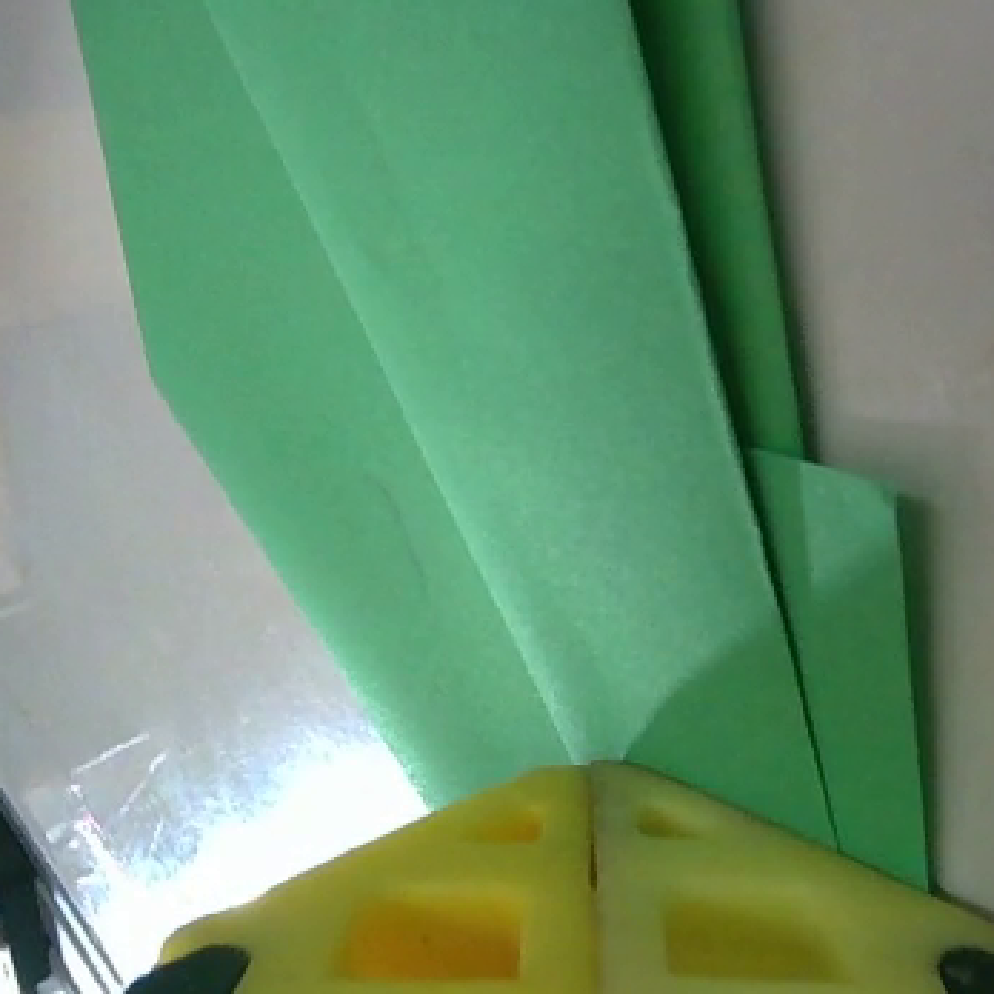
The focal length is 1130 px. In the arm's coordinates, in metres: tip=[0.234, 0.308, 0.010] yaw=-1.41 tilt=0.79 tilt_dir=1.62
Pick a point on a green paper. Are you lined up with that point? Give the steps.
Green paper: at (404, 249)
Spot straight below the gripper: (610, 813)
Error right in the picture ≈ -0.023 m
Error up in the picture ≈ 0.044 m
Picture right, in the arm's axes = (cos(yaw), sin(yaw)) = (cos(-1.41), sin(-1.41)) = (0.160, -0.987)
Picture up, in the arm's axes = (-sin(yaw), cos(yaw)) = (0.987, 0.160)
Move = error right × picture right + error up × picture up = -0.023 × (0.160, -0.987) + 0.044 × (0.987, 0.160) = (0.040, 0.030) m
Target = tip + move = (0.234, 0.308) + (0.040, 0.030) = (0.274, 0.338) m
Distance to move = √(0.040² + 0.030²) = 0.050 m
Lined up (within 0.02 m)? 0.050 ≥ 0.02, so no
